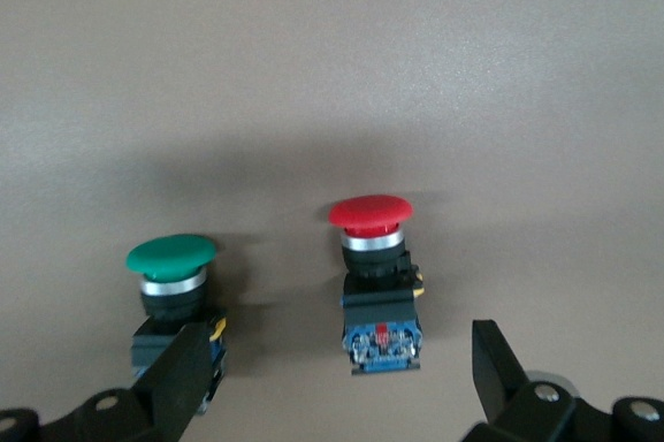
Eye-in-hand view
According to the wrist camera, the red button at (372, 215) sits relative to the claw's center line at 3.4 cm up.
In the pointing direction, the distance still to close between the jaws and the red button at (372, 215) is 3.9 cm.
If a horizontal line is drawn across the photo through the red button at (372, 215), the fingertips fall below it.
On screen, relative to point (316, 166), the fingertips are lower.
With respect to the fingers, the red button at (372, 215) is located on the right.
